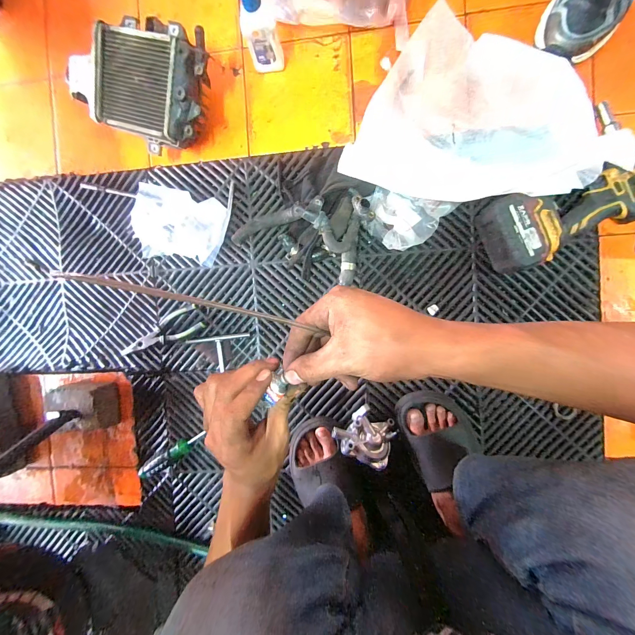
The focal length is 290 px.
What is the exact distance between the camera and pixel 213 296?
0.57 metres

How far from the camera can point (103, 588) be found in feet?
1.97

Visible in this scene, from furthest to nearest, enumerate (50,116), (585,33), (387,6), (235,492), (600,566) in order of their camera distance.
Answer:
(50,116) > (387,6) > (585,33) > (235,492) > (600,566)

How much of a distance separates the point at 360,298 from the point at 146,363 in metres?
0.54

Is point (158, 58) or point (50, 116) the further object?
point (50, 116)

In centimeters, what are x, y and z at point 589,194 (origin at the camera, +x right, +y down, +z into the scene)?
(43.6, -19.6, 45.8)

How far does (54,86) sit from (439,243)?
82.4cm

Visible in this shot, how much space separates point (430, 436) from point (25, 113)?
1008mm

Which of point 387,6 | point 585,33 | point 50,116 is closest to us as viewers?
point 585,33

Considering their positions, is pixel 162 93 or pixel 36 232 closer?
pixel 162 93

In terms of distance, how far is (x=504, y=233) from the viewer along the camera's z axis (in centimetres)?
43.9

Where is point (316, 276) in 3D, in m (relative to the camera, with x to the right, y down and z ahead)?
(-0.003, -0.080, 0.549)

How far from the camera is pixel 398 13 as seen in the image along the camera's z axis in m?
0.50

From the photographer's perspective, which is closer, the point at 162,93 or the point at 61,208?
the point at 162,93

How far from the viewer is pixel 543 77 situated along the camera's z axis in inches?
18.35

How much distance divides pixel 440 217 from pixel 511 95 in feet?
0.78

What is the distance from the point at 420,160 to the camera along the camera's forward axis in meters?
0.51

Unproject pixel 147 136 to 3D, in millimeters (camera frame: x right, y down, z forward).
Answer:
(-298, -317, 500)

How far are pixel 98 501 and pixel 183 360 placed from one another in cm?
36.2

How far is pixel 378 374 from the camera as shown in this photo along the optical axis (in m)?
0.20

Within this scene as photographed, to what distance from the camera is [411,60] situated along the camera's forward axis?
49.1cm

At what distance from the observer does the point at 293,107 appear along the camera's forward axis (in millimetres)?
534

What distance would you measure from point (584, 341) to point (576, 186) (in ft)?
1.49
